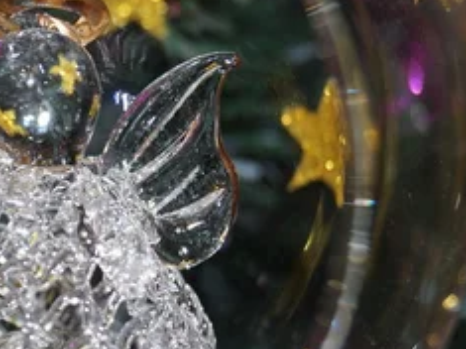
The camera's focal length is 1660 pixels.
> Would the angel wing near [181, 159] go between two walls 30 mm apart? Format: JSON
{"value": true}
